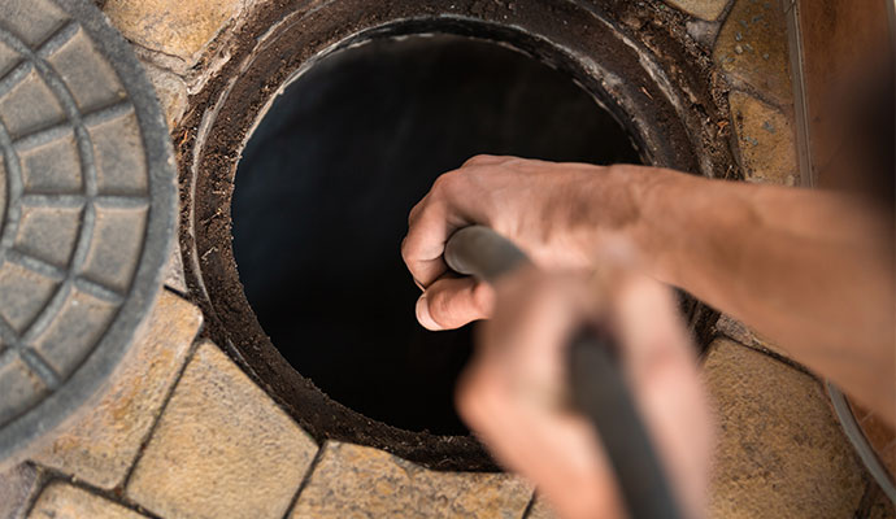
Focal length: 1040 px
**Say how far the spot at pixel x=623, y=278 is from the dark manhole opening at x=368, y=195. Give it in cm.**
95.0 cm

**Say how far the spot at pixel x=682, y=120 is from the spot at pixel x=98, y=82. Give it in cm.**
60.5 cm

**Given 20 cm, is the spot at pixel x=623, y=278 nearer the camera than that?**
no

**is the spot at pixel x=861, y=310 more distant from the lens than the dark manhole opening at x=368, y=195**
no

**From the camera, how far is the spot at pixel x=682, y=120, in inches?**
44.5 in

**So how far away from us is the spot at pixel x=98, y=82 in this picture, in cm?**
89.2 cm

